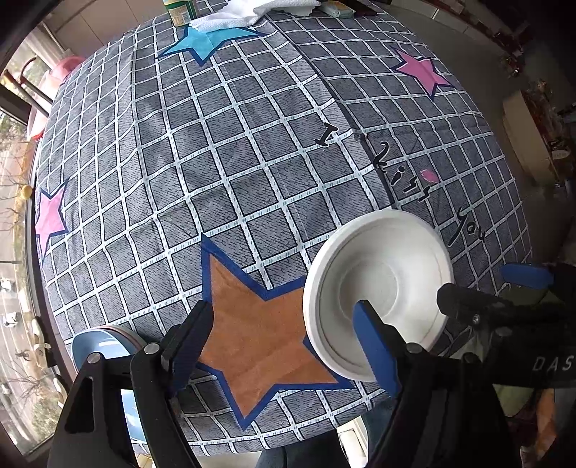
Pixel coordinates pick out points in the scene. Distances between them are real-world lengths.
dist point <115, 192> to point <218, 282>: 6 inches.
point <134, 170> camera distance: 7 inches.
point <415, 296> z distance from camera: 7 inches.
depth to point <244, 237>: 8 inches.
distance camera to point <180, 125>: 8 inches.
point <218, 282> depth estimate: 7 inches.
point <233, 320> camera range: 7 inches.
